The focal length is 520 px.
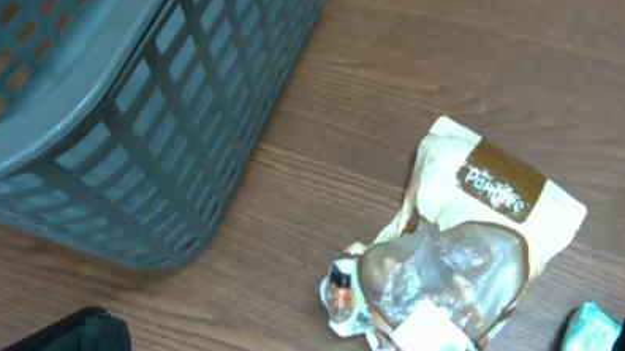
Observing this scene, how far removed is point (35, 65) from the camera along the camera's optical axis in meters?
0.524

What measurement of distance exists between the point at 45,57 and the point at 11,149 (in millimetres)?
389

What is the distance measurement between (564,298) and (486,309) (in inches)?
2.89

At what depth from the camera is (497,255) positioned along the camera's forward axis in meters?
0.400

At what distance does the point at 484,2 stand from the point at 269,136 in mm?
285

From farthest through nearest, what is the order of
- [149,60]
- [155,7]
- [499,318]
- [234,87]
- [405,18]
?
[405,18] → [499,318] → [234,87] → [149,60] → [155,7]

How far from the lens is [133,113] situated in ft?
0.825

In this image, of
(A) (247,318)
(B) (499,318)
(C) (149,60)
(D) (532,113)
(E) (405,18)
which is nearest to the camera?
(C) (149,60)

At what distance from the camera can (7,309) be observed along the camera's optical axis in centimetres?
45.6

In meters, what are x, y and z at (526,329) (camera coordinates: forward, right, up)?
(0.399, 0.171, -0.124)

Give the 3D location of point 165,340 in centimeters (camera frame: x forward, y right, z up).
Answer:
(42.9, -11.6, -13.2)

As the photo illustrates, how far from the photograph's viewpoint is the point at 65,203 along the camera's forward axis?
0.844ft

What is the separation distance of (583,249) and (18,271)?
0.485 metres

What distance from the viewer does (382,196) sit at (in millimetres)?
462

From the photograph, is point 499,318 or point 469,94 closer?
point 499,318

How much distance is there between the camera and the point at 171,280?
450mm

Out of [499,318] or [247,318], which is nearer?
[499,318]

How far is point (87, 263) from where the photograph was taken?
465 millimetres

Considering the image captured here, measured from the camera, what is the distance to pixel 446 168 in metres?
0.434

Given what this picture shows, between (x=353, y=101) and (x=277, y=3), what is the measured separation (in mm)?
151

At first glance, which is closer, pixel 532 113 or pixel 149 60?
pixel 149 60

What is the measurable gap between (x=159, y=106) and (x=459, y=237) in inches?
9.88

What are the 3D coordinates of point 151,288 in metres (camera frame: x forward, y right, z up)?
(0.449, -0.133, -0.094)
